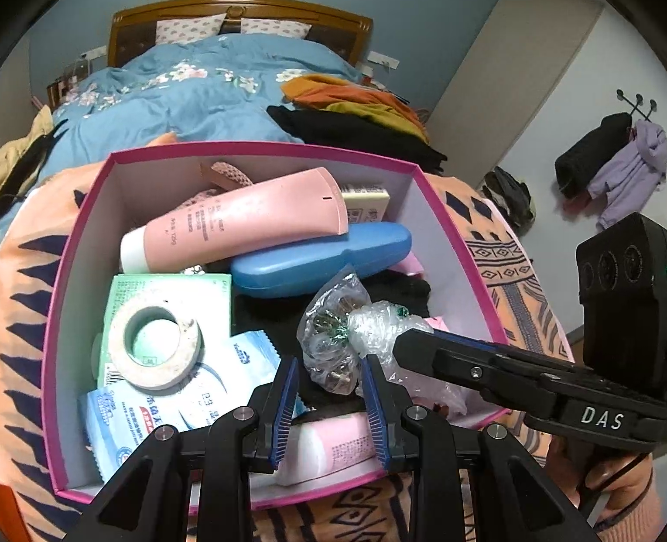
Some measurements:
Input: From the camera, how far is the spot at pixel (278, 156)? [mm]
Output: 213 millimeters
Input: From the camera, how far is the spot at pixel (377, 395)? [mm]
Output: 86 millimeters
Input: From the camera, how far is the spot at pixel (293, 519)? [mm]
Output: 130 millimeters
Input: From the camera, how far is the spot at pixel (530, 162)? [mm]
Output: 1249 millimeters
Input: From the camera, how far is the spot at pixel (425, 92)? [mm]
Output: 1854 millimeters
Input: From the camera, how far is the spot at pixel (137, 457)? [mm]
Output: 45 millimeters
